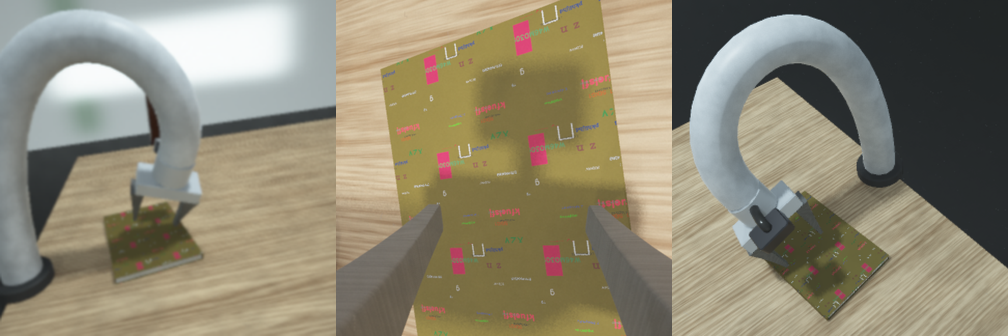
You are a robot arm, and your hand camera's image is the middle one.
The actual distance between the surface at 489,114 and the book at pixel 514,189 is close to 5 cm.
The surface at 628,180 and the surface at 532,55 sit about 8 cm from each other.
The estimated distance from the surface at 370,137 to the surface at 543,175 is 14 cm.
The 3D distance between the surface at 654,59 and the surface at 600,104 comes to 3 cm.
From the lens, the book at pixel 514,189 is about 14 cm away.
The camera's distance to the surface at 532,55 comes out to 13 cm.
The depth of the surface at 489,114 is 14 cm.
